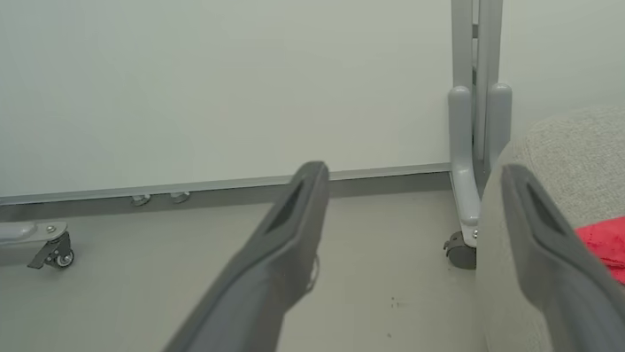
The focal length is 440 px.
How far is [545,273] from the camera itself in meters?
0.077

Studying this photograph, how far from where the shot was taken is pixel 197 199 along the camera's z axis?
3.252 feet

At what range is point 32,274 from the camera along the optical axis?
91.2 centimetres

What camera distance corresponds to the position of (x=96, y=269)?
0.882 m

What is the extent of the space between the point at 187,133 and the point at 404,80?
0.404 metres

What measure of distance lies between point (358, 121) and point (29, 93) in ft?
1.869

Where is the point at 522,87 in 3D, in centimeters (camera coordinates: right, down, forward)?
(35.4, -14.8, 67.6)

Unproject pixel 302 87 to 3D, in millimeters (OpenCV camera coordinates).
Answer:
(-16, -150, 744)

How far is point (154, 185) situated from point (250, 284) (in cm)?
89.0

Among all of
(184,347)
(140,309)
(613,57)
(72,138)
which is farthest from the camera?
(72,138)

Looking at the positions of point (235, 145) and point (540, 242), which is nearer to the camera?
point (540, 242)

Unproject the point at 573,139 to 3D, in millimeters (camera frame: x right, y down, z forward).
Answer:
(235, -31, 357)

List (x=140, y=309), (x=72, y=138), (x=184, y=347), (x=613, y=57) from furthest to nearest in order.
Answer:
(x=72, y=138), (x=140, y=309), (x=613, y=57), (x=184, y=347)

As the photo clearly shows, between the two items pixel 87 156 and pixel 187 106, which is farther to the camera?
pixel 87 156

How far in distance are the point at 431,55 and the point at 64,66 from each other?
2.003 feet

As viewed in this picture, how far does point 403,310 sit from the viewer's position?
65.4 centimetres

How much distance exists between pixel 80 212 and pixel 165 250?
0.930 feet

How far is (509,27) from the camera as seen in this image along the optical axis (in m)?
0.622

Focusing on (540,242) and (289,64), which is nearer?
(540,242)

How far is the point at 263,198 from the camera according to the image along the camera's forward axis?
0.943 meters

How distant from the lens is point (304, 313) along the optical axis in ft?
2.266

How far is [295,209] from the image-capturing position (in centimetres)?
9.9

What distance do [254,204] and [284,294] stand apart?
851 mm
